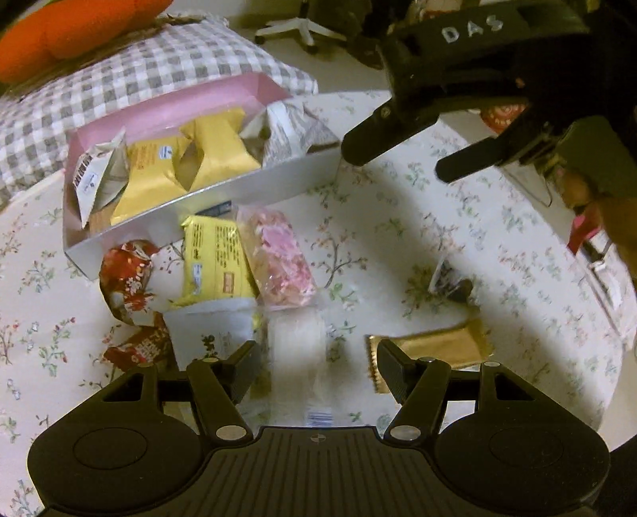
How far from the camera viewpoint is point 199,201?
20.4 cm

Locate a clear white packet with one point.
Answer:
[297,350]

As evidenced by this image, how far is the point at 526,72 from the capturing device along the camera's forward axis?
70 mm

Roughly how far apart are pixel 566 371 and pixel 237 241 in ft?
1.122

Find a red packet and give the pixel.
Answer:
[127, 278]

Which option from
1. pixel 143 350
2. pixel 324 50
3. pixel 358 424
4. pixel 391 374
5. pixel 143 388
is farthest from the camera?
pixel 324 50

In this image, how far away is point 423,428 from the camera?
0.199 feet

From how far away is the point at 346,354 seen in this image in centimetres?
19.9

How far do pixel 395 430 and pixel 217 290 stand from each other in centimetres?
15.0

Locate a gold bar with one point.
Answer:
(437,350)

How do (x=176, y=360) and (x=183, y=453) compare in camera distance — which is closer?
(x=183, y=453)

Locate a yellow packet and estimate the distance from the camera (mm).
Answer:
(217, 259), 192 mm

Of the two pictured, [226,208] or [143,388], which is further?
[226,208]

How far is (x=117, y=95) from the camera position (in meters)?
0.244

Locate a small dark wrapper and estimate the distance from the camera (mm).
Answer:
(454, 286), 226 mm

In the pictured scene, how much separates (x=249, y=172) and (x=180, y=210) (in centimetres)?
5.9

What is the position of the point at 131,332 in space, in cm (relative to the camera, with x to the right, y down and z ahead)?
(-13.7, 4.2, 18.3)

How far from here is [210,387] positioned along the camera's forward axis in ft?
0.260

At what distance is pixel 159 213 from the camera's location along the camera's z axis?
0.189 m

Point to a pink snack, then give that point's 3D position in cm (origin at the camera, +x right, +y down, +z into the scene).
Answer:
(278, 259), at (-2.6, -1.0, 18.5)

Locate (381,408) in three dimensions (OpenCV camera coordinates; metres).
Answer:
(0.041, 0.090, 0.182)

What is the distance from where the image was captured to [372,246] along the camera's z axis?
9.91 inches

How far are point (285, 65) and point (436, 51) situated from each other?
38.0 cm
